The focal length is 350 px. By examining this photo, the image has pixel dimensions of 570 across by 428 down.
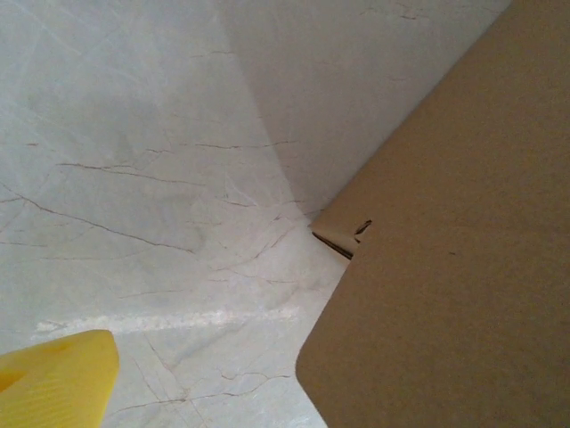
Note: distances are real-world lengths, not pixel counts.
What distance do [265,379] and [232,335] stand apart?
3.2 centimetres

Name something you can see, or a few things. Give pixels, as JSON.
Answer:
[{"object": "box", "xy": [462, 267]}]

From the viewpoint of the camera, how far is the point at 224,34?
0.416 ft

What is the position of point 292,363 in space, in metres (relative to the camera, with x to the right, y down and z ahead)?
(0.006, 0.073, 0.172)

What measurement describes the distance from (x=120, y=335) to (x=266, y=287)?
0.061m

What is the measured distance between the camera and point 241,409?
0.164 m

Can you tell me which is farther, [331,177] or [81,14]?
[331,177]

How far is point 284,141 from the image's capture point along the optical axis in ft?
0.478

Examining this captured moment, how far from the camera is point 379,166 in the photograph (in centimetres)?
15.3

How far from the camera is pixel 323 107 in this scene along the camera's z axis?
0.493ft

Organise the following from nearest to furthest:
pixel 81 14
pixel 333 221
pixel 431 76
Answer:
pixel 81 14, pixel 333 221, pixel 431 76

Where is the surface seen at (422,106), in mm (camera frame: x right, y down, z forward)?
(69, -52, 168)

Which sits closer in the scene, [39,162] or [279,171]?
[39,162]

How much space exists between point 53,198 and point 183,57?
0.065 m

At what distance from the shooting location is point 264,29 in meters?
0.133

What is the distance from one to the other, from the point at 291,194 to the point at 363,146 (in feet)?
0.140

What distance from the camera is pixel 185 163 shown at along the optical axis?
0.130m

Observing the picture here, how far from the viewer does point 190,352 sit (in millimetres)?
147
